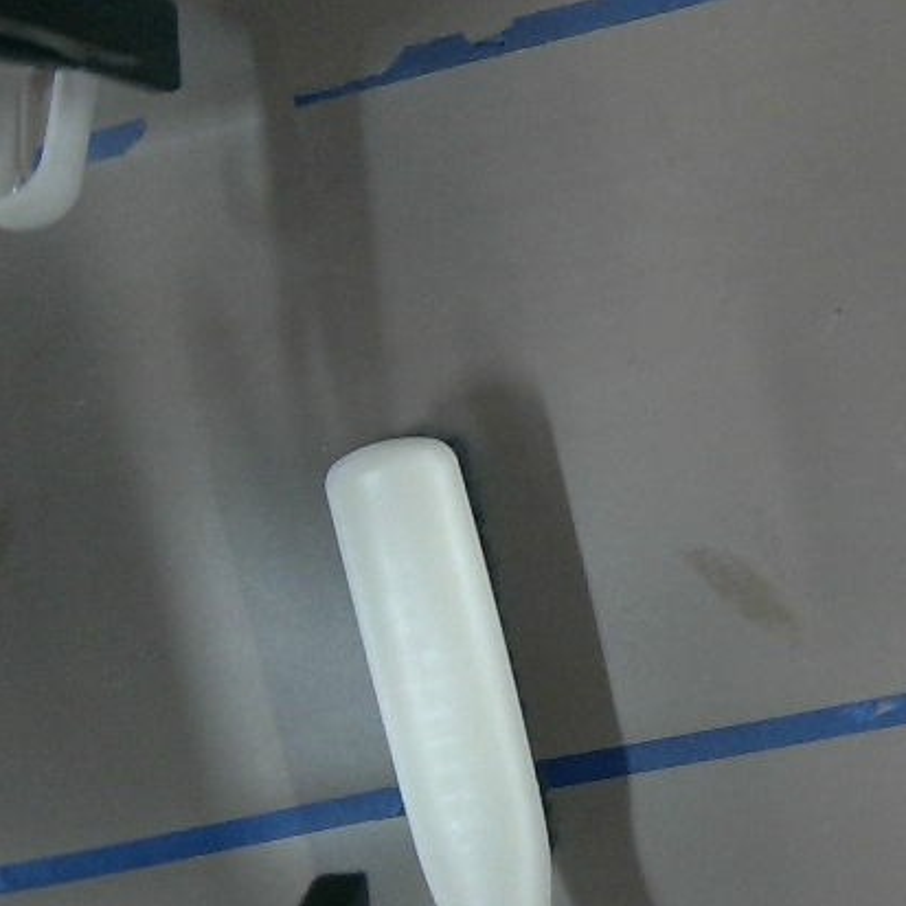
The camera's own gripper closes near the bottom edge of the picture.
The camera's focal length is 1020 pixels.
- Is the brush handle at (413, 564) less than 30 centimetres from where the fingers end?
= Yes.
